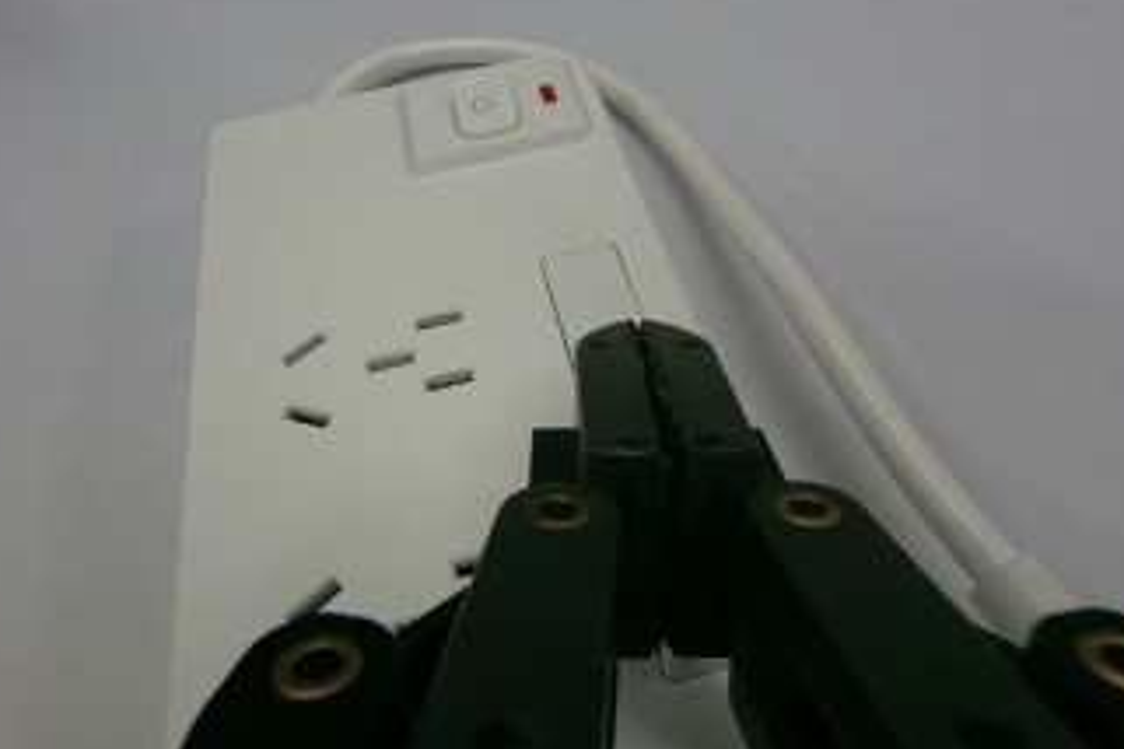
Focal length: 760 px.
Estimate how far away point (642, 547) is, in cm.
7.7
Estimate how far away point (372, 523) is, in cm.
10.7
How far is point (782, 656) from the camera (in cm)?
6.6
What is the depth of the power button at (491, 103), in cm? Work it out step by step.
Actual size: about 1.2 cm
Edges: (457, 115), (514, 96)
Size in the image = sqrt((514 - 457)^2 + (115 - 96)^2) = 60 px
Depth = focal length * actual size / size in the image = 760 * 1.2 / 60 = 15.2 cm
